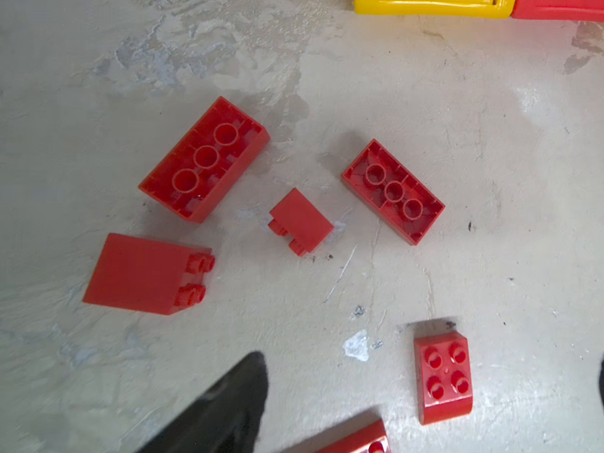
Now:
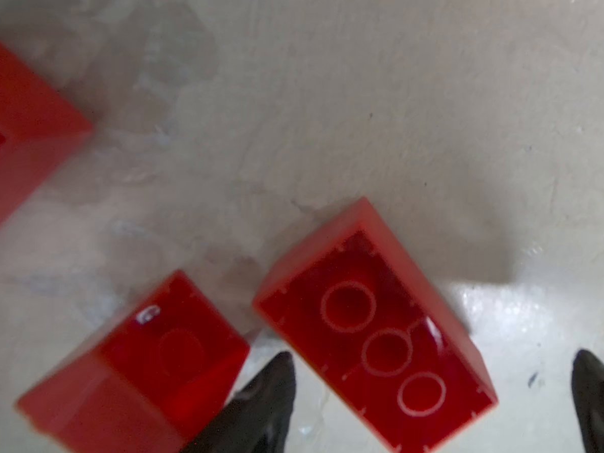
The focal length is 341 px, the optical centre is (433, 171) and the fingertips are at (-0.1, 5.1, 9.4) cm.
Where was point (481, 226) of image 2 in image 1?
[422, 154]
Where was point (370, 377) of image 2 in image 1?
[389, 203]
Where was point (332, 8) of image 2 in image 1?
[346, 86]
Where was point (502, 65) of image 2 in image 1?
[411, 92]
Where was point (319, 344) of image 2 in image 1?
[366, 191]
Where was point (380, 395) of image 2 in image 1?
[395, 210]
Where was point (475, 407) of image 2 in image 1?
[436, 210]
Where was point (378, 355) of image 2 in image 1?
[391, 192]
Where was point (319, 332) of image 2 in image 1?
[365, 186]
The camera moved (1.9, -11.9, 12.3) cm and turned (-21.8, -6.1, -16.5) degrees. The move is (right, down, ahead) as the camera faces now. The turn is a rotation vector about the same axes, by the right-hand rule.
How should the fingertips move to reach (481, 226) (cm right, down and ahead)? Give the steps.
Same point in image 1: (422, 154)
Lens distortion: small
With the camera's turn undone = (422, 154) rotated by (21.8, 6.1, 16.5) degrees = (485, 19)
Parallax in y = 19 - 226 = -207 px
Pixels from centre = 19 - 171 = -152 px
Depth = (focal length · move down - pixels from centre · move ahead) / parallax = (341 · (-11.9) - (-152) · 12.3) / (-207) = (-4057.9 - (-1869.6)) / (-207) = -2188.3 / (-207) = 10.6 cm
Right of the camera = (x - centre x) · depth / focal length = (481 - 433) · 10.6 / 341 = 1.5 cm
Down from the camera = (y - centre y) · depth / focal length = (226 - 171) · 10.6 / 341 = 1.7 cm
From the fingertips = (right, down, depth) - fingertips = (1.5, 1.7, 10.6) - (-0.1, 5.1, 9.4) = (1.6, -3.4, 1.2) cm
Is that point where the fingertips would close? no
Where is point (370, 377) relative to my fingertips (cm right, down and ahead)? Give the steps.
Same point in image 1: (389, 203)
Lens distortion: small
With the camera's turn undone = (389, 203) rotated by (21.8, 6.1, 16.5) degrees = (436, 63)
Parallax in y = 63 - 377 = -314 px
Pixels from centre = 63 - 171 = -108 px
Depth = (focal length · move down - pixels from centre · move ahead) / parallax = (341 · (-11.9) - (-108) · 12.3) / (-314) = (-4057.9 - (-1328.4)) / (-314) = -2729.5 / (-314) = 8.7 cm
Right of the camera ≈ -1.6 cm
Down from the camera ≈ 4.9 cm
From the fingertips = (right, down, depth) - fingertips = (-1.6, 4.9, 8.7) - (-0.1, 5.1, 9.4) = (-1.5, -0.2, -0.7) cm
Is that point where the fingertips would close? yes
